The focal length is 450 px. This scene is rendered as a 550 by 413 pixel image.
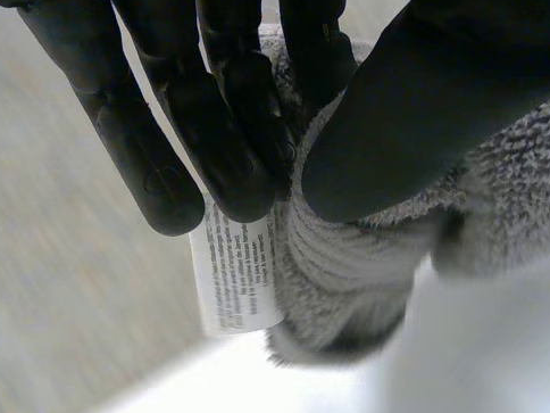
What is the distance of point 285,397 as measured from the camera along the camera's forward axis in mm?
415

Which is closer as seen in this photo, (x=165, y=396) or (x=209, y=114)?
(x=209, y=114)

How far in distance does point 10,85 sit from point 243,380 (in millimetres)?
429

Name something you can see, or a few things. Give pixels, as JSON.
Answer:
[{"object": "white label", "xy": [238, 275]}]

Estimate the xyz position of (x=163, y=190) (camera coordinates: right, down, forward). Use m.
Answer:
(-0.030, -0.004, 0.121)

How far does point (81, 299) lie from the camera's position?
1.800 ft

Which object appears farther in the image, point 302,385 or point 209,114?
point 302,385

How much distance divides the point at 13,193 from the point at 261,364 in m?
0.350

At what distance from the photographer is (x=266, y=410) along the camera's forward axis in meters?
0.413

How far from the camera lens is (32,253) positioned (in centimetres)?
53.6

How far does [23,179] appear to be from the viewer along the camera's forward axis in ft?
1.749

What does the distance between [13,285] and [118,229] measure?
136 millimetres

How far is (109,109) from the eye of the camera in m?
0.122

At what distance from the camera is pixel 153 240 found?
565mm

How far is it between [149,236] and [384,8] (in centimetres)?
44.6

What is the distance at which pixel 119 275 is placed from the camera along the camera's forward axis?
558 mm

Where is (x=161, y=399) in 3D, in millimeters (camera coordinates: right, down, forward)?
(-142, 244, 556)
